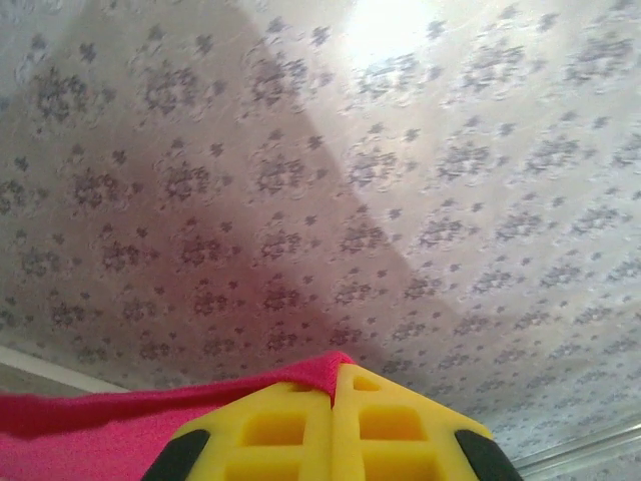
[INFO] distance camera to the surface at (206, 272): 17 inches
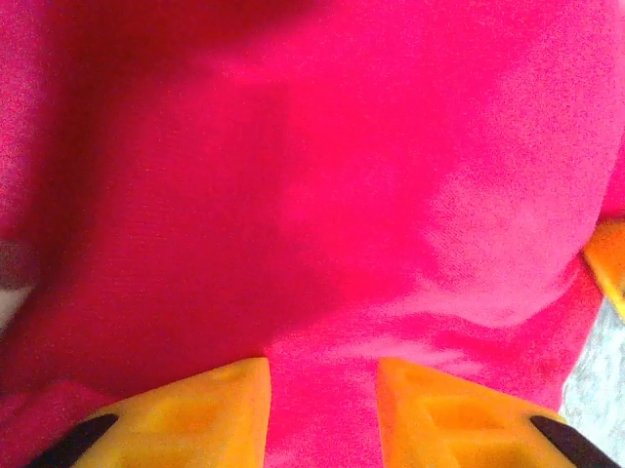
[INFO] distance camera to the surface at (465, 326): 5 inches
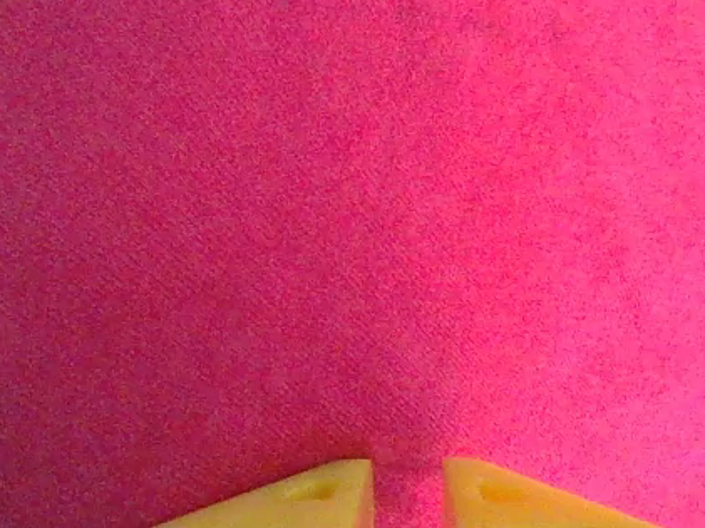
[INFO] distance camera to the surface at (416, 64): 4 inches
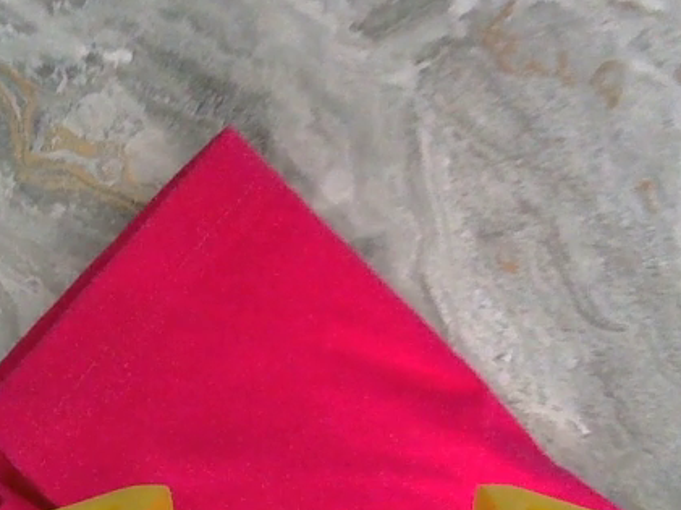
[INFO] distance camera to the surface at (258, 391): 7 inches
